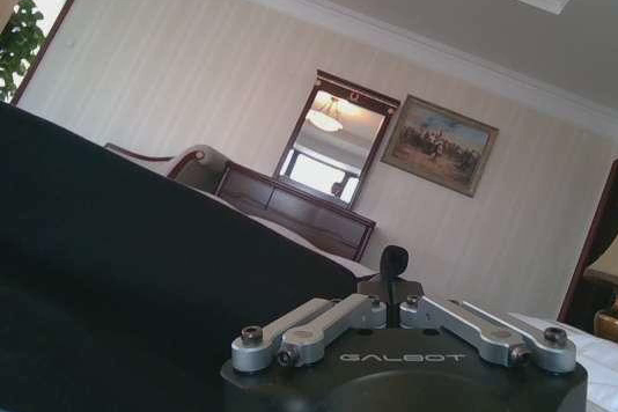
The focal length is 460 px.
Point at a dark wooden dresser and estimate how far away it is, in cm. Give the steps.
Position in the image: (338, 230)
Opposite edges: (220, 181), (366, 243)
Apparent span = √((366 − 220)² + (243 − 181)²) = 159 px
Actual span ≈ 113.6 cm
Distance from the camera = focal length × actual span / apparent span = 460 × 113.6 / 159 = 328.7 cm
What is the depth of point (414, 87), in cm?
383.0
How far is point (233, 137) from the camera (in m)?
3.81
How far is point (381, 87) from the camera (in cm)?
383.9
